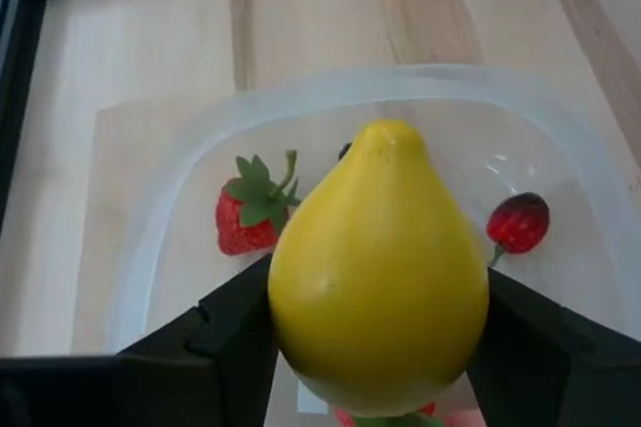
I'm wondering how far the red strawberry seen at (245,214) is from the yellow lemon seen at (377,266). 9.4 cm
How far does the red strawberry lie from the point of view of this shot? 15.8 cm
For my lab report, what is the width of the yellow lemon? 4.3 cm
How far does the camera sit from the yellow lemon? 7.2 cm
